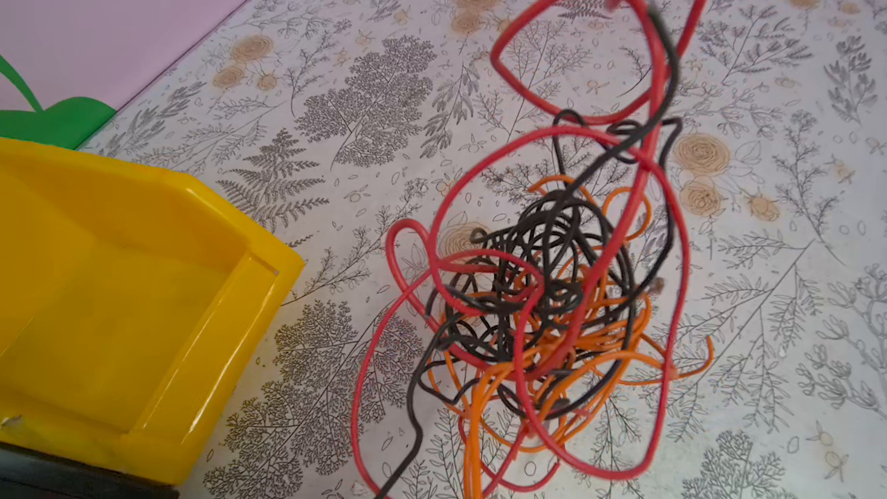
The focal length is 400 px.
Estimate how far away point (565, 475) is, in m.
0.202
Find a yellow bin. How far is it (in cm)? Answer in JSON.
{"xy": [102, 287], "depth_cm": 26.3}
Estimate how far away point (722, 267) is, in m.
0.251
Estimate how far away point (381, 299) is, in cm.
25.3
